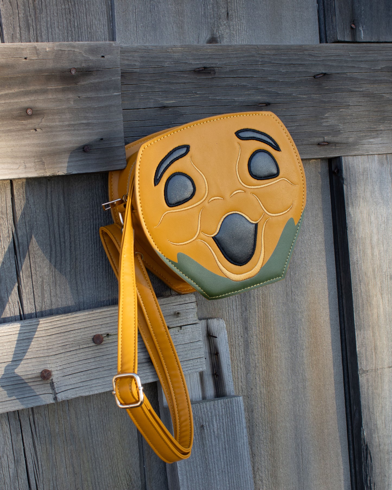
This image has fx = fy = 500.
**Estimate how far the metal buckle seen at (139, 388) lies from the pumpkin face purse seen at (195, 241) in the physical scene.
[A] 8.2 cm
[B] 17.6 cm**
B

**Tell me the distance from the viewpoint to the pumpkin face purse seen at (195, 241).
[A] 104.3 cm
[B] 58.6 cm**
B

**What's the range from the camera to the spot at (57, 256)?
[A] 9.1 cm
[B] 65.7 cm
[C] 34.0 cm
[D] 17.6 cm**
B

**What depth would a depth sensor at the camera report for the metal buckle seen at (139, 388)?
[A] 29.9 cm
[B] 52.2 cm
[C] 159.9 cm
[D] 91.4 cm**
B

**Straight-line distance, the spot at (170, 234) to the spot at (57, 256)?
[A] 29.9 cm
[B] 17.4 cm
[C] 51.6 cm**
B

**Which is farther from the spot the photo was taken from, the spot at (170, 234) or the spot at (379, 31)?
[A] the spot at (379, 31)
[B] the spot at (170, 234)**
A

